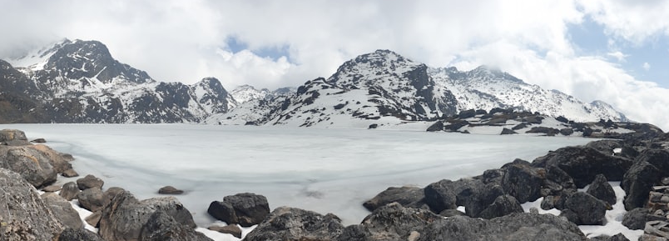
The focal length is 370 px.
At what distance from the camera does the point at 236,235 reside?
46.1ft

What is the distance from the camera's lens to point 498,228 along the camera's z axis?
21.1 ft

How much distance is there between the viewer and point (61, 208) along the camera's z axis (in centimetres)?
1240

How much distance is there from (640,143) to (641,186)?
4408 cm

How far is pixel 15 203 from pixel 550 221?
10478 millimetres

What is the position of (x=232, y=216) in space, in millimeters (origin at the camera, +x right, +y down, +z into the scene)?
(-4398, 4107, 15518)

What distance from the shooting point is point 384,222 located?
383 inches

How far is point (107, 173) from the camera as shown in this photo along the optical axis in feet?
86.7

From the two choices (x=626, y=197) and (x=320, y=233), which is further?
(x=626, y=197)

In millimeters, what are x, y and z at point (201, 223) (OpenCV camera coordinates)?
(-5768, 4466, 15594)

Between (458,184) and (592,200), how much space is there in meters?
6.28

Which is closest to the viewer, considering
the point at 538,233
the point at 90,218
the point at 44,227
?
the point at 538,233

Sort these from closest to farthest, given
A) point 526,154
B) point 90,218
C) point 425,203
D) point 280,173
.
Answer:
point 90,218
point 425,203
point 280,173
point 526,154

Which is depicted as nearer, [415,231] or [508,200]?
[415,231]

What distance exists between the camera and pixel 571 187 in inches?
714

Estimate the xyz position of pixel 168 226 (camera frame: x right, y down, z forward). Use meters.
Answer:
(-3.22, 2.05, 6.95)

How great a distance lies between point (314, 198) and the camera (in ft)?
71.0

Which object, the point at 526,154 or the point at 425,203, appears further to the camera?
the point at 526,154

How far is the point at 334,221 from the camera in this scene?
8.92m

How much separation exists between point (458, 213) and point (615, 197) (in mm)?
6471

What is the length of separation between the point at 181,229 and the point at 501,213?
1161 centimetres

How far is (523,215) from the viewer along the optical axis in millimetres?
6769

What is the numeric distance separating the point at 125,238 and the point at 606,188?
18.6m
